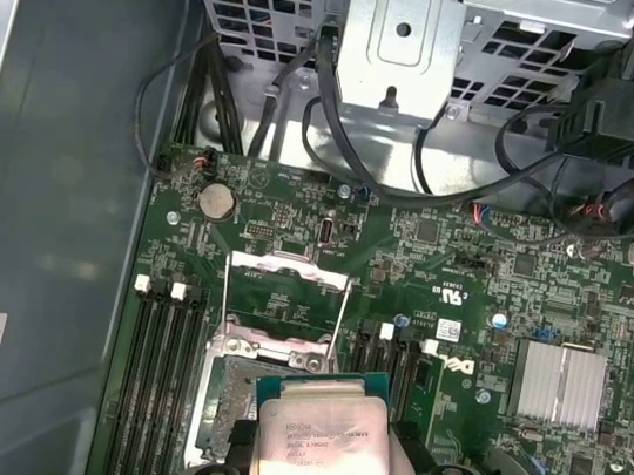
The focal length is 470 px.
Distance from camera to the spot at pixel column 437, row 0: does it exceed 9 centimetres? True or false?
true

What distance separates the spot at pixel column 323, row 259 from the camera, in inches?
The depth is 10.6 inches.

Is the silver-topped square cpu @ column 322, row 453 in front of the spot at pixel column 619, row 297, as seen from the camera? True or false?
true

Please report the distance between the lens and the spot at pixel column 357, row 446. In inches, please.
The depth is 6.0 inches.

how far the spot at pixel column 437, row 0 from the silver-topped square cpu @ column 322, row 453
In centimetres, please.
About 18.4 centimetres, straight-line.

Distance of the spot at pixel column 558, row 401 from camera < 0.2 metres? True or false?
false

